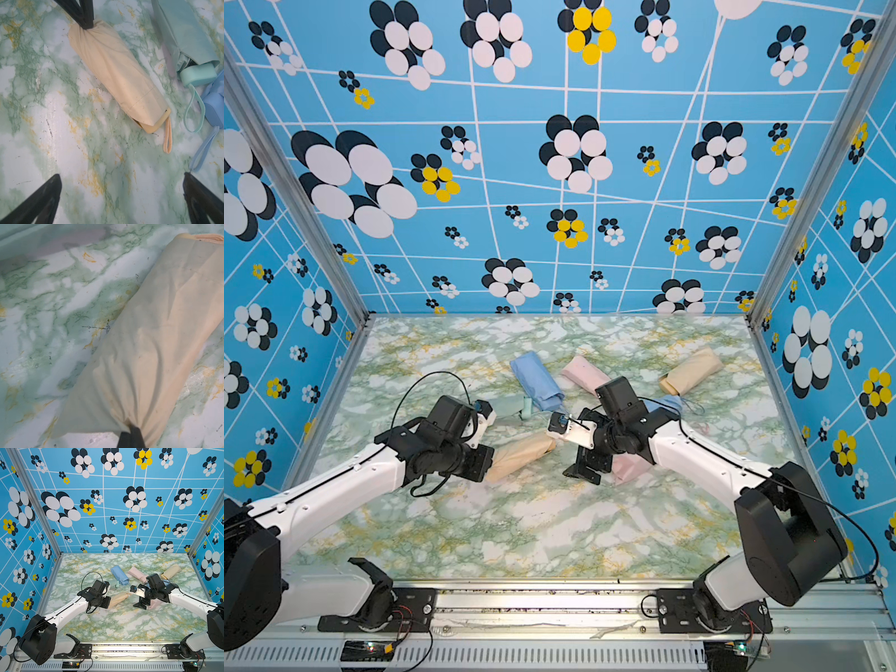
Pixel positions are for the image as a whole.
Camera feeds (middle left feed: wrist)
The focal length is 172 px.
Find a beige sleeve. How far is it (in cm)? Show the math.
Location: (166, 333)
Edges: (105, 432), (212, 241)
Span in pixels = √((212 - 105)² + (432 - 241)²) = 219 px
Physical span ≈ 14.6 cm
Distance = focal length × physical span / span in pixels = 172 × 14.6 / 219 = 11.5 cm
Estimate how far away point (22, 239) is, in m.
0.109
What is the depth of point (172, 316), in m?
0.113
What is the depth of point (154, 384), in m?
0.101
